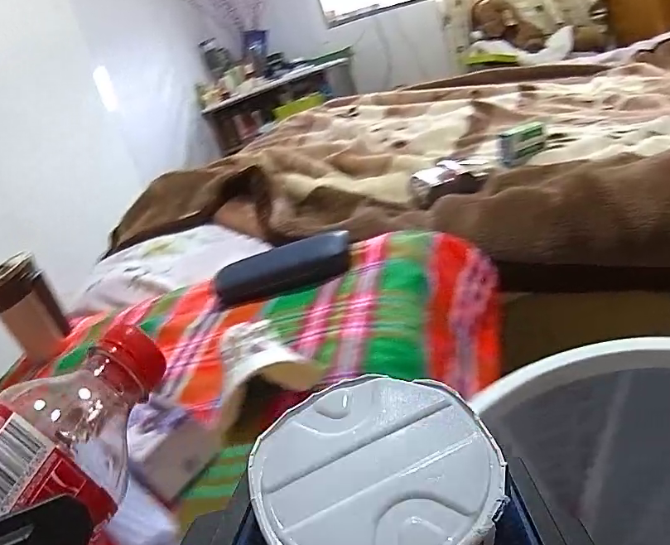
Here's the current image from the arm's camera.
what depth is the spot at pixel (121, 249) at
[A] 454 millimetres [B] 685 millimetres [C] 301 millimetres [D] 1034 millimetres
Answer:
D
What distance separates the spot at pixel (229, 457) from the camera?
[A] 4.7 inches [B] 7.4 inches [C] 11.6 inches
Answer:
C
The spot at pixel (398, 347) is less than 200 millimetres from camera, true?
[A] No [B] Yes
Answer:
A
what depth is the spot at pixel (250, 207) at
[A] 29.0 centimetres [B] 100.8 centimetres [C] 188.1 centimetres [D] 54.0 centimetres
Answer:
B
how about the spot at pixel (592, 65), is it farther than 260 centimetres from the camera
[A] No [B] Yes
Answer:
A
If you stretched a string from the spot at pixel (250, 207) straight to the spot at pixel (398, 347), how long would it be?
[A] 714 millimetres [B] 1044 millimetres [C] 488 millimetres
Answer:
A
